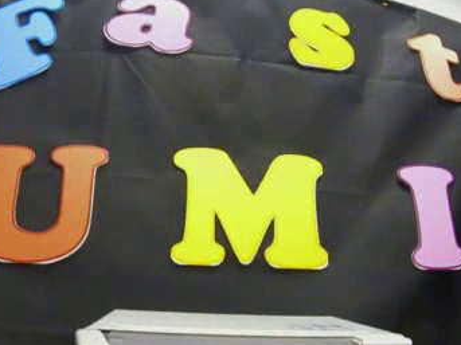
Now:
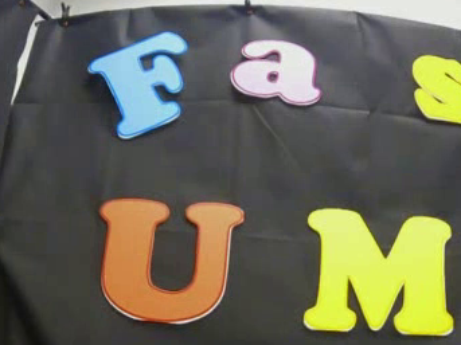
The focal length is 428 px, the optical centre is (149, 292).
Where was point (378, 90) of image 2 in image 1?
[251, 39]
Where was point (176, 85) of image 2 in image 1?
[50, 38]
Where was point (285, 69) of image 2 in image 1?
[159, 20]
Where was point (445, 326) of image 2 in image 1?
[319, 260]
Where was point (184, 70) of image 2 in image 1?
[59, 24]
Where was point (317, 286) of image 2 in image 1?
[184, 222]
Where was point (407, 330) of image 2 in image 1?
[279, 264]
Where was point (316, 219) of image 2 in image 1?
[182, 158]
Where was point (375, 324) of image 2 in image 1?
[245, 257]
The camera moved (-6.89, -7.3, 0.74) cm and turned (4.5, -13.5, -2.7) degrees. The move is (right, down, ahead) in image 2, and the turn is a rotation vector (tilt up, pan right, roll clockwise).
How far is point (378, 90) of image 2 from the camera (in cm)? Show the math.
In image 1: (251, 39)
Lens distortion: too large to triangulate
Depth by eye ≈ 84.8 cm
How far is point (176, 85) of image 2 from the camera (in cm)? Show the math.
In image 1: (50, 38)
Lens distortion: too large to triangulate
Depth by eye ≈ 96.6 cm
